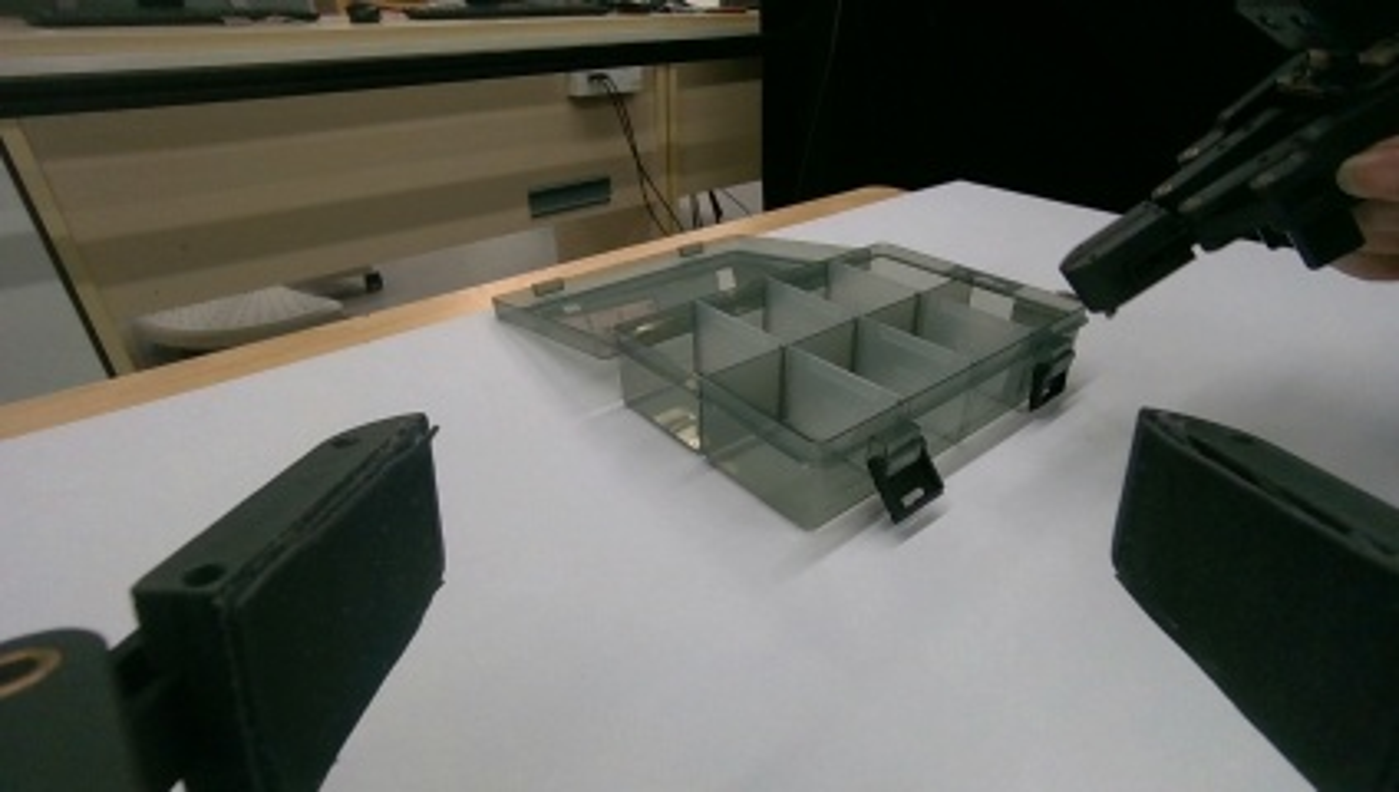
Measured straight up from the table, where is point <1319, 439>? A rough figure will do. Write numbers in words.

Zero inches.

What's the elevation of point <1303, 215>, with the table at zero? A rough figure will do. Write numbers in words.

Four inches.

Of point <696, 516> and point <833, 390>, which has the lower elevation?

Point <696, 516>.

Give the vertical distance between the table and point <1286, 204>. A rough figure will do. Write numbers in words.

Four inches.

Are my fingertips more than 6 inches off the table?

No.

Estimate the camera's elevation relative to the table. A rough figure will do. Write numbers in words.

Seven inches.

